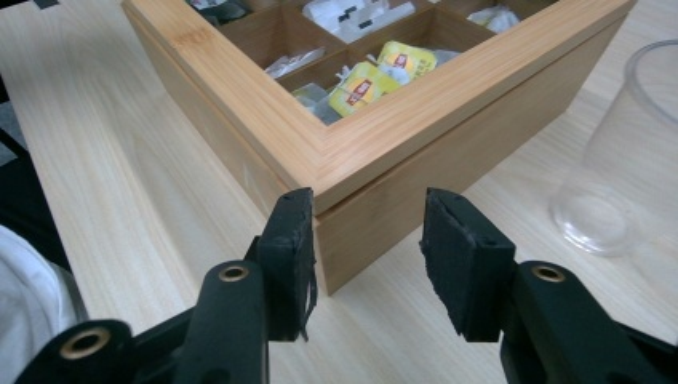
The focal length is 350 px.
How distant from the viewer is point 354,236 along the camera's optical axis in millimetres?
153

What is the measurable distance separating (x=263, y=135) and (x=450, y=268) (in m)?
0.082

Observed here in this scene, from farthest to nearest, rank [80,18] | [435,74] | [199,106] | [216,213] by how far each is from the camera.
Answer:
[80,18], [216,213], [199,106], [435,74]

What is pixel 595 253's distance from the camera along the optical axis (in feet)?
0.635

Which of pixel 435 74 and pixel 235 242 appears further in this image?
pixel 235 242

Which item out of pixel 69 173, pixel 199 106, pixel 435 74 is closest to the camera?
pixel 435 74

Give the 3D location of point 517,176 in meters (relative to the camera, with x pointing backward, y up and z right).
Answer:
(-0.229, 0.010, 0.118)

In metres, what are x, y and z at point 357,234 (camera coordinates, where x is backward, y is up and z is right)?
(-0.154, -0.019, 0.008)

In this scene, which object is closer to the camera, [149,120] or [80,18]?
[149,120]

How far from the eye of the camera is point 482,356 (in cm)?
16.6

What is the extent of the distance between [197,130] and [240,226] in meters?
0.097

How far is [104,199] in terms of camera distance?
231 millimetres

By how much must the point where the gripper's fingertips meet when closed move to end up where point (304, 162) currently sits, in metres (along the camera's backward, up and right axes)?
(-0.008, 0.017, -0.020)

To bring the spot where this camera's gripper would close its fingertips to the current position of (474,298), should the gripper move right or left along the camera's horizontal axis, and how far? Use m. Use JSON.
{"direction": "right", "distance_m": 0.020}

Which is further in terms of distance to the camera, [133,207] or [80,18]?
[80,18]

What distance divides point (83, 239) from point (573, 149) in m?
0.327

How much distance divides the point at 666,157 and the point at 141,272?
255mm

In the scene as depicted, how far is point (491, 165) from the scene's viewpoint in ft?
0.743

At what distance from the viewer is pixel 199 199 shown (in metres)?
0.227

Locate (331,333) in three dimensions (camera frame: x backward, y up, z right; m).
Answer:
(-0.175, -0.072, -0.003)

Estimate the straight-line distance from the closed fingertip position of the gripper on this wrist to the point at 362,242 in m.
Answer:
0.055

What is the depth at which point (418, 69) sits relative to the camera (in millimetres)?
198

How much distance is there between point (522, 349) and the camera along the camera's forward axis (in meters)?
0.067

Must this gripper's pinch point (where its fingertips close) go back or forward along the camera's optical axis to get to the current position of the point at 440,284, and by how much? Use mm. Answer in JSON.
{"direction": "back", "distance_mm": 25}

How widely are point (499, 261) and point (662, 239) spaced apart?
201mm

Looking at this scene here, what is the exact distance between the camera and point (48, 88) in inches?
12.01

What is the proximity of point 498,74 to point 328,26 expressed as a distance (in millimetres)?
119
